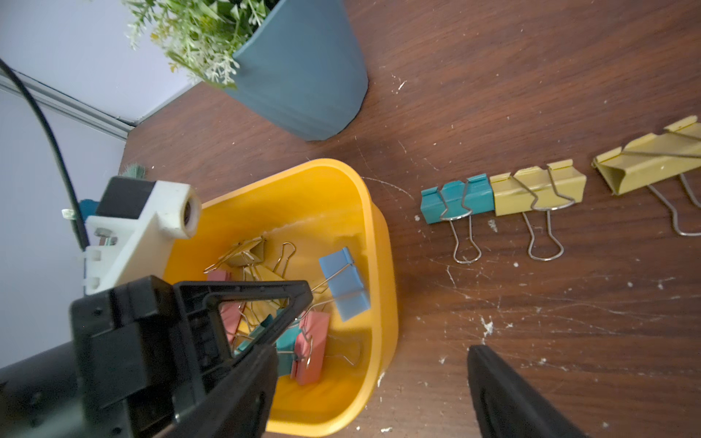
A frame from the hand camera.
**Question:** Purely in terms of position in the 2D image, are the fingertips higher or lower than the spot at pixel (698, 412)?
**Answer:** The fingertips are higher in the 2D image.

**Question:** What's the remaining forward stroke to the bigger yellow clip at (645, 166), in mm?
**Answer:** 80 mm ahead.

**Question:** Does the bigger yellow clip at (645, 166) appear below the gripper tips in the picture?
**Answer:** No.

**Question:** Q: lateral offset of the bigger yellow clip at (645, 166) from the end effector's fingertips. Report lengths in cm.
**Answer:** 16.4 cm right.

